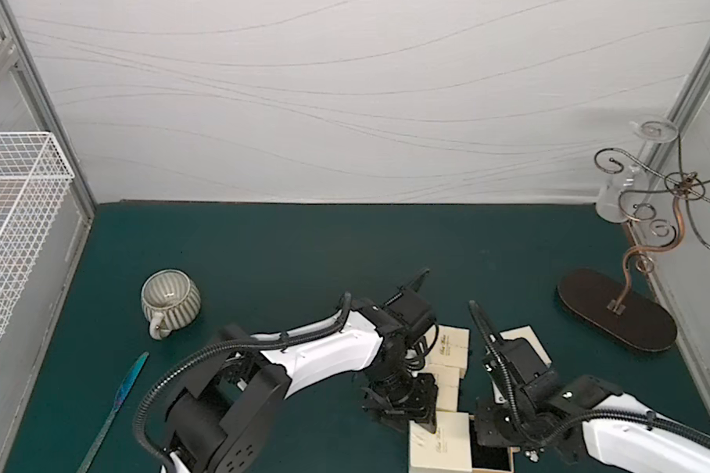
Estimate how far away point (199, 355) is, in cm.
48.2
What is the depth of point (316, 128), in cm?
112.9
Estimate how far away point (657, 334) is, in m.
1.028
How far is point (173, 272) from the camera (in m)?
1.039
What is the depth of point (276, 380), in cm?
53.3
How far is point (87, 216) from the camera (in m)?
1.242
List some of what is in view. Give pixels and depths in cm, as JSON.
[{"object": "grey ribbed ceramic mug", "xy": [170, 295], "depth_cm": 107.4}, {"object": "metal jewelry tree stand", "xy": [665, 191], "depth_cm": 82.4}]
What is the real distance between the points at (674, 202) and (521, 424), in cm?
44.0
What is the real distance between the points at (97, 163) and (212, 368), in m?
0.788
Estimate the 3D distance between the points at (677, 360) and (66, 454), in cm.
103.6
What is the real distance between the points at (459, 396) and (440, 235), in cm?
39.2
